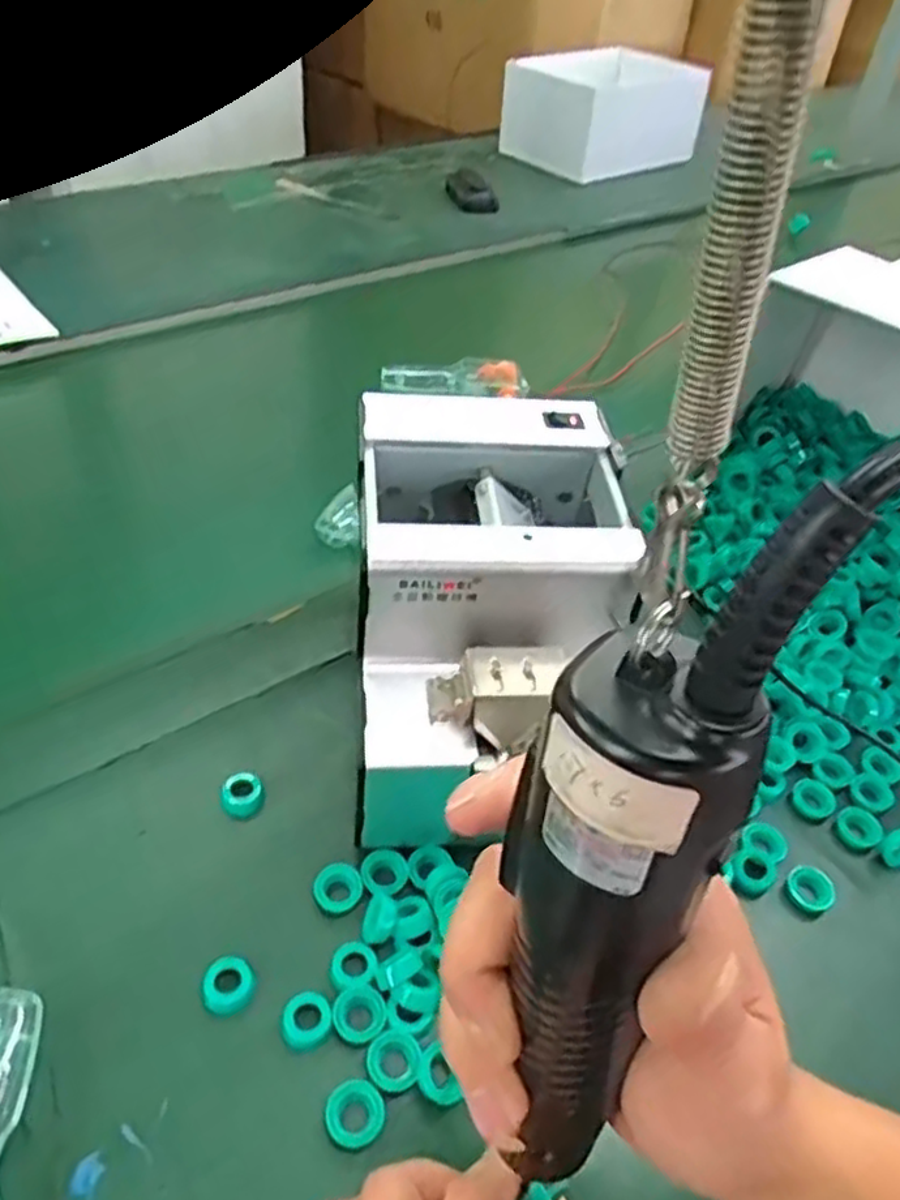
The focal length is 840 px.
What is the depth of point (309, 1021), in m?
0.348
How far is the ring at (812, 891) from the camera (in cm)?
41.5
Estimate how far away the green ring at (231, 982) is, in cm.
35.7
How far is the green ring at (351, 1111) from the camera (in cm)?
32.6
